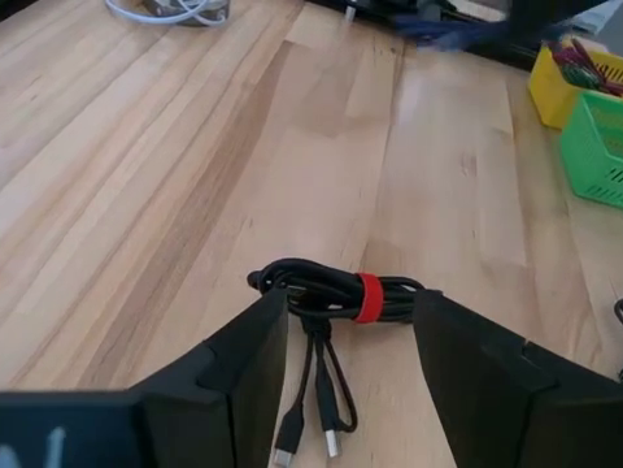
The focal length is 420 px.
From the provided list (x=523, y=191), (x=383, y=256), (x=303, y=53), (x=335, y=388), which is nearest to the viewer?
(x=335, y=388)

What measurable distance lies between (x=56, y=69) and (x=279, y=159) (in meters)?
0.218

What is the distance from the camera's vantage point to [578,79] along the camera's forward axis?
1.447 feet

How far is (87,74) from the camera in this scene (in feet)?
1.246

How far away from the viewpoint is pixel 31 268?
0.257 meters

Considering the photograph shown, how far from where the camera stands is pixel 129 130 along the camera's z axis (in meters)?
0.347

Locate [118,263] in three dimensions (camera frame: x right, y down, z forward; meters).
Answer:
(-0.124, 0.019, 0.271)

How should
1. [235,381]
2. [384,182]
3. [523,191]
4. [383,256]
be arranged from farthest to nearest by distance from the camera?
[523,191], [384,182], [383,256], [235,381]

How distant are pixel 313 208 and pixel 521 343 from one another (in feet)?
0.870

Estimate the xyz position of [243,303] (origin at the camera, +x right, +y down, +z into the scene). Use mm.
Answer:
(-44, 45, 270)

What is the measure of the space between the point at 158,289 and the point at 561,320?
29.0cm

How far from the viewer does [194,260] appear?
0.283m

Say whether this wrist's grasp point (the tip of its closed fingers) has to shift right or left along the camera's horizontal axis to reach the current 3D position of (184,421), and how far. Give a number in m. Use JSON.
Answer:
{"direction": "left", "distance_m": 0.024}

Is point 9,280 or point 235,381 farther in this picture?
point 9,280

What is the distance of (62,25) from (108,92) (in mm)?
120

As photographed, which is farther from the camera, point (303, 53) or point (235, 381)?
point (303, 53)

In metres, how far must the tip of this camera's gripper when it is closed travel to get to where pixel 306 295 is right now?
0.132

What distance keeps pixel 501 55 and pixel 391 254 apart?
404 mm

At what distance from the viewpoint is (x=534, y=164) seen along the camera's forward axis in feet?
1.420

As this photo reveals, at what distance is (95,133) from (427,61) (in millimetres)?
396

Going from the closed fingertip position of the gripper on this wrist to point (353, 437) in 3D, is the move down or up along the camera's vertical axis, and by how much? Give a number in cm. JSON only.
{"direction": "down", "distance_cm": 9.3}

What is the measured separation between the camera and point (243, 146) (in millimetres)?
362

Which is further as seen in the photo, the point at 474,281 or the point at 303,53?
the point at 303,53

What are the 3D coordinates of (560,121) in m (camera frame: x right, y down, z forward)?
(0.283, -0.128, 0.473)

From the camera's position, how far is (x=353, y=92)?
44.7 centimetres

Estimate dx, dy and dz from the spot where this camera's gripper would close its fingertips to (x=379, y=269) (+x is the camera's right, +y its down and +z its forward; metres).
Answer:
(0.039, 0.006, 0.199)

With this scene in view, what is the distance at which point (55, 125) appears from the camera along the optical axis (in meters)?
0.334
